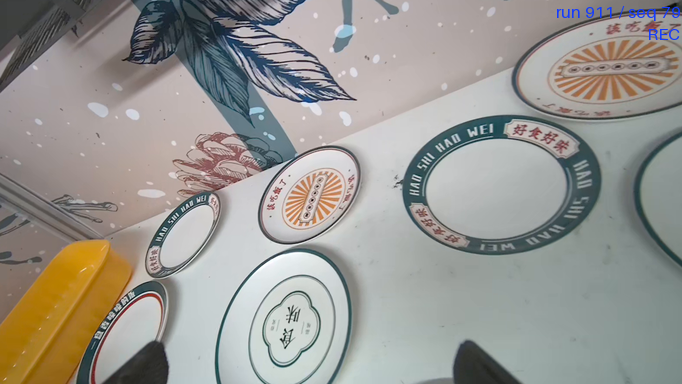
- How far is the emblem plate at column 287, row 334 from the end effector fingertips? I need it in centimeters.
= 26.9
